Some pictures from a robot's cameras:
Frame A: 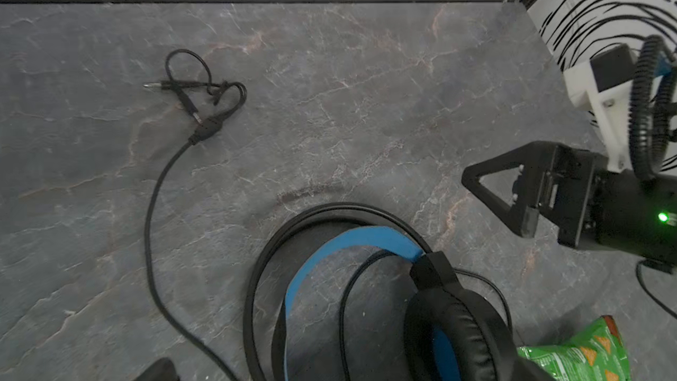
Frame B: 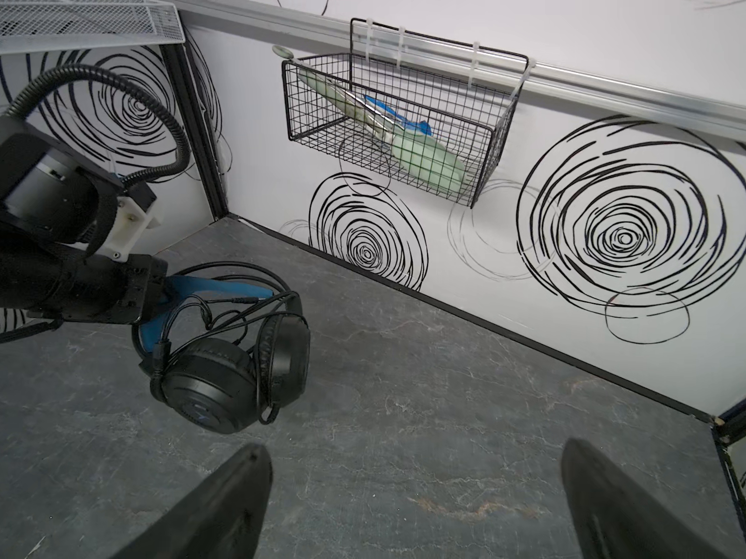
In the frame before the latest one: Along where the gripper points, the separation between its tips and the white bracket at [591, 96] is 20.6 cm.
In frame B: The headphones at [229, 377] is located 27.4 cm from the end effector's fingertips.
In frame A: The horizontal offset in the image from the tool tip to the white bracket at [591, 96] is 19.4 cm right.
